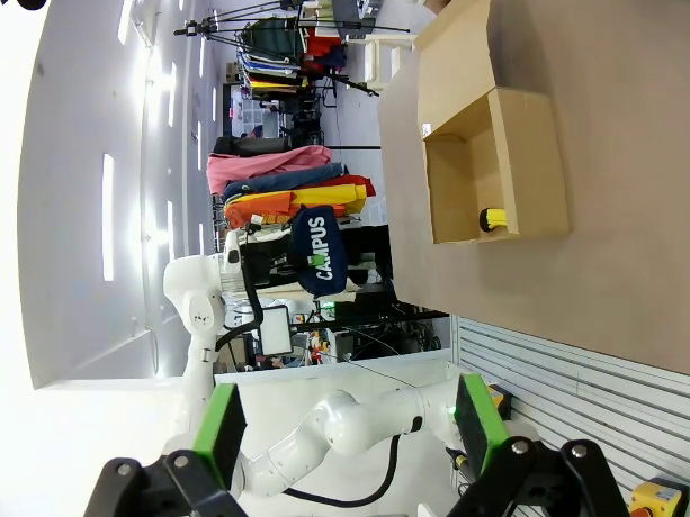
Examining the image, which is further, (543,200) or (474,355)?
(474,355)

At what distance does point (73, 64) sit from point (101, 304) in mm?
1847

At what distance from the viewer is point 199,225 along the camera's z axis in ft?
21.853

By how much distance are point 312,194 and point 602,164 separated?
176.2 cm

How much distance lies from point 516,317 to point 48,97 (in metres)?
2.730

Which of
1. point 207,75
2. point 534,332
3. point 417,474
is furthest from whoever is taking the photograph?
point 207,75

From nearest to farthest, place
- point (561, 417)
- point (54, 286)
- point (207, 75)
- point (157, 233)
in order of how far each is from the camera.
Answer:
1. point (561, 417)
2. point (54, 286)
3. point (157, 233)
4. point (207, 75)

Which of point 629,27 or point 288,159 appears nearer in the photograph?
point 629,27

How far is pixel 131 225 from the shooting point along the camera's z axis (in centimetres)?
363.9

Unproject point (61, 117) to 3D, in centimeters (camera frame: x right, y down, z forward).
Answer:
(-187.2, -94.9, 211.9)

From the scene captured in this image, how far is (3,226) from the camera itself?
1610 mm

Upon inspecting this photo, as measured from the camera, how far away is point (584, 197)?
417mm

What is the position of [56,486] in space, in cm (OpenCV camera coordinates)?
(-163.5, 127.7, 162.1)

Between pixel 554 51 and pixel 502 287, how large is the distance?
14.31 inches

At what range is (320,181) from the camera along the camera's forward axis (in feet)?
6.986

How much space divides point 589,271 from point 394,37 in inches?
105.98

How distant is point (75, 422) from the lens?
1673mm

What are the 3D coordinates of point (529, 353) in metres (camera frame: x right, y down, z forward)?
(0.369, 0.188, 0.740)

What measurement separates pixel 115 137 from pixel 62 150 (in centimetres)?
108.3

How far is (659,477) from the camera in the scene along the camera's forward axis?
392 millimetres

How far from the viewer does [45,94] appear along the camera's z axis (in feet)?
6.128

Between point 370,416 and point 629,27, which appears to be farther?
point 370,416

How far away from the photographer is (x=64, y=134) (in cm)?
220.1
